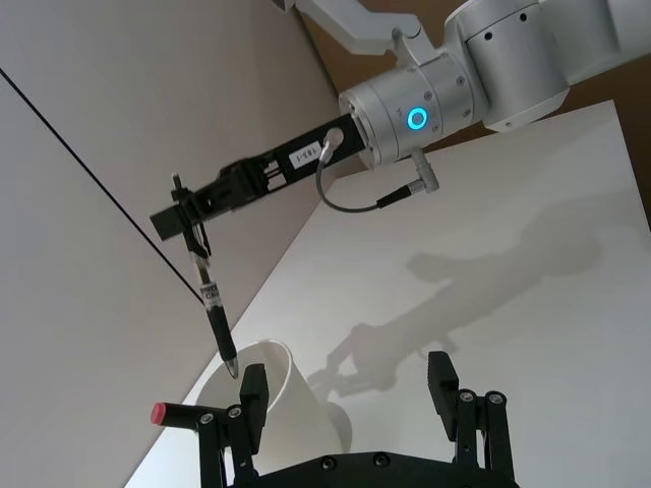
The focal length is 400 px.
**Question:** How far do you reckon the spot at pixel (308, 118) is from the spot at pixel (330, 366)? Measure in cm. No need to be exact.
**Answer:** 64 centimeters

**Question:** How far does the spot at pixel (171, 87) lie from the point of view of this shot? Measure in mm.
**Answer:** 585 millimeters

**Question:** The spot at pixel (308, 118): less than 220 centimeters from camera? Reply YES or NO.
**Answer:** YES

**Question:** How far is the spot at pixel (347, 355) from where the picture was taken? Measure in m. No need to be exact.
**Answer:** 0.45 meters

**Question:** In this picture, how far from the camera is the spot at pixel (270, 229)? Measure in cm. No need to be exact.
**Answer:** 72 centimeters

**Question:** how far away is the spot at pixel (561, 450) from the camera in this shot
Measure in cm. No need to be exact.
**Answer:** 31 centimeters

